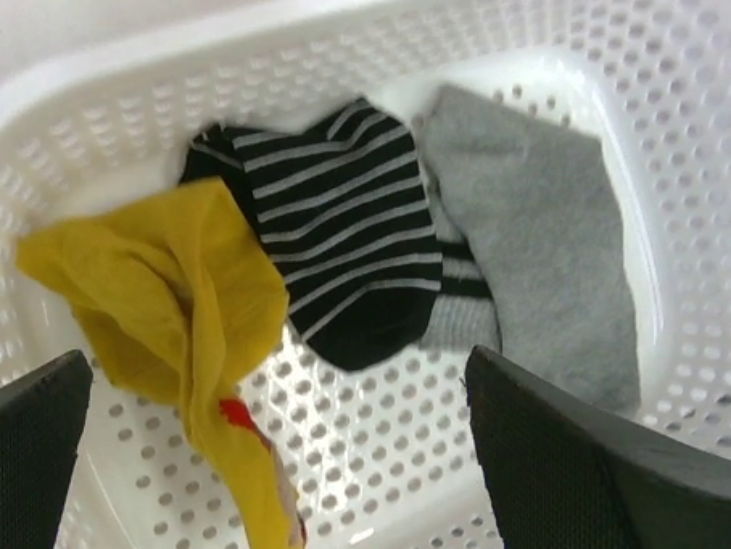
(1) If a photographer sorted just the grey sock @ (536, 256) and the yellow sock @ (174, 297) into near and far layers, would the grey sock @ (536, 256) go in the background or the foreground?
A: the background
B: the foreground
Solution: A
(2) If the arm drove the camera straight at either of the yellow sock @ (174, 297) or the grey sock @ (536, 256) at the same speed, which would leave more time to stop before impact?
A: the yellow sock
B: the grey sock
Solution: B
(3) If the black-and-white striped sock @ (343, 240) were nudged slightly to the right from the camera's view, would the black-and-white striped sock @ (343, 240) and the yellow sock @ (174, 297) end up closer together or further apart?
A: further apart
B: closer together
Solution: A
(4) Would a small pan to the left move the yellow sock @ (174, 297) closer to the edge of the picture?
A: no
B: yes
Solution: A
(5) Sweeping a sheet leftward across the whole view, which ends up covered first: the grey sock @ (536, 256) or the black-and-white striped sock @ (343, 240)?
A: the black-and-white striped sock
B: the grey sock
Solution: B
